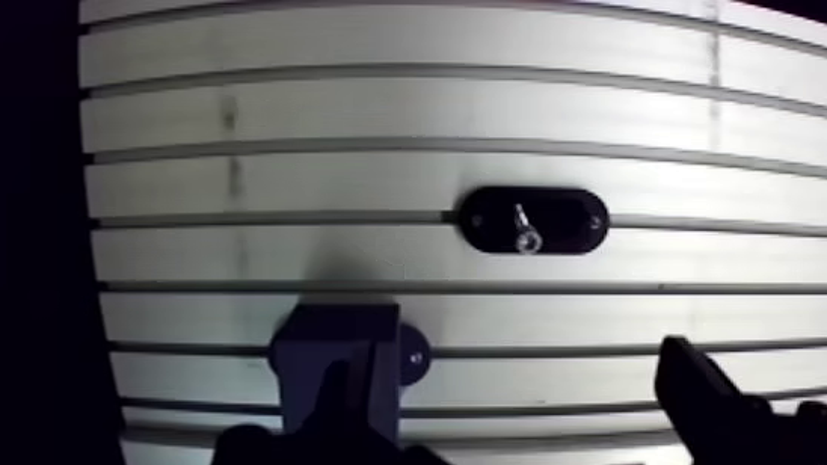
### how long is the black oval holder at (575, 221)
Report lengths in millimeters.
Approx. 109 millimetres

### What is the depth value of the worktop at (779, 181), in millimeters?
Approx. 386 millimetres

### How far does the camera sit from the black oval holder at (575, 221), in millimeters?
Approx. 382 millimetres

### What's the 3D distance the blue block at (320, 331) to the black oval holder at (575, 221), in millimeters?
Approx. 184 millimetres

